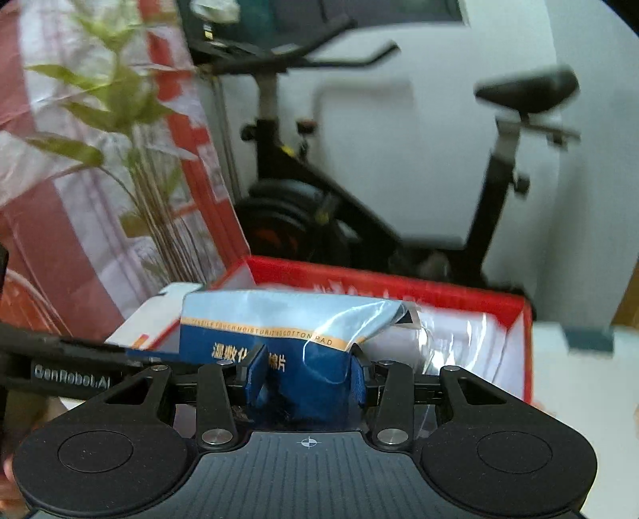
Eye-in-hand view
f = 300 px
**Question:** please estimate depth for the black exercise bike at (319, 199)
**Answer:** 75.2cm

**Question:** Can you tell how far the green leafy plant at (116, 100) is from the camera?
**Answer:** 40.4cm

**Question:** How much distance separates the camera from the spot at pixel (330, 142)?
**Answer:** 94.1cm

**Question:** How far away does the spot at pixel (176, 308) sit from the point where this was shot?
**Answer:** 51.6cm

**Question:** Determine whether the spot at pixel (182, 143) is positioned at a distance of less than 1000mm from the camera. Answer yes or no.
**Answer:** yes

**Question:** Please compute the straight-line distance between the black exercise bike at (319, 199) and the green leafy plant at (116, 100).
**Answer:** 54.3cm

